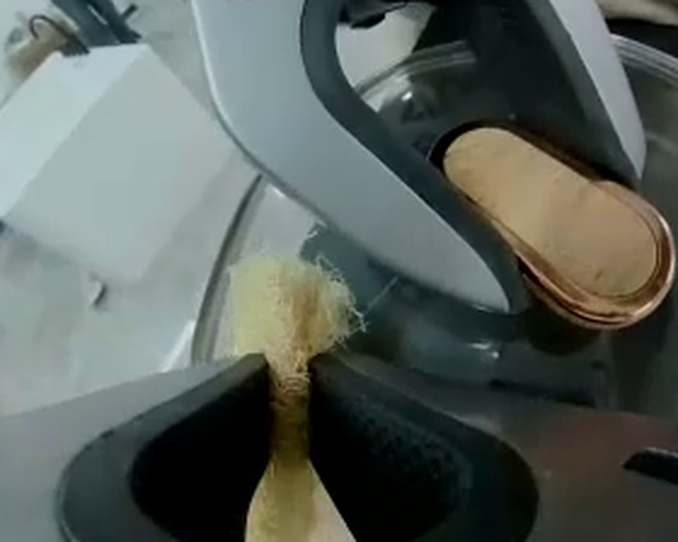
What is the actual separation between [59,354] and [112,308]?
0.364m

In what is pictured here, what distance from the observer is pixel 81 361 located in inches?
50.92

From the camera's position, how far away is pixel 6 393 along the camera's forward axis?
4.497 ft

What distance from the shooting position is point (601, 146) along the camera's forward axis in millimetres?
103

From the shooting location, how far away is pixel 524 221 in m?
0.110

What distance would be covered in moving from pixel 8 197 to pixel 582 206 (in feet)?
4.435

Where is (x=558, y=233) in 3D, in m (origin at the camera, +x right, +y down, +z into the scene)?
(0.067, -0.009, 0.107)

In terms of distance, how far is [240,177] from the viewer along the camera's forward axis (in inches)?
54.33

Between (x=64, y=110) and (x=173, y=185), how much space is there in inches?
19.81

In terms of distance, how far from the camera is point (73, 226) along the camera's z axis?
102.6 centimetres

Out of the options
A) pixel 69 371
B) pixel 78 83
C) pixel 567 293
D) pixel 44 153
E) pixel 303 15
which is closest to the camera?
pixel 303 15

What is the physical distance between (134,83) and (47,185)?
0.441 m

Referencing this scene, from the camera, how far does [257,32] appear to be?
0.074 metres

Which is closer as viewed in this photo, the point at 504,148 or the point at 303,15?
the point at 303,15

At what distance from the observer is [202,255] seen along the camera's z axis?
129.6 cm

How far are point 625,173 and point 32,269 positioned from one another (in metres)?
2.392

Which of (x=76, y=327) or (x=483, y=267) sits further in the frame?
(x=76, y=327)

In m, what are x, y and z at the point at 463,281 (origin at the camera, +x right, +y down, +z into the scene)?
(0.034, 0.004, 0.103)

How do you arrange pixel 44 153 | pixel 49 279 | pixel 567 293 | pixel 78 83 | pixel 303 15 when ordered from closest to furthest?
pixel 303 15, pixel 567 293, pixel 44 153, pixel 78 83, pixel 49 279

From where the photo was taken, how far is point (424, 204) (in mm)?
92

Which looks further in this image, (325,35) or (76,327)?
(76,327)

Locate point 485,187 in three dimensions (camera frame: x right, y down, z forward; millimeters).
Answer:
(48, -25, 115)

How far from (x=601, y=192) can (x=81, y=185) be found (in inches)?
50.68
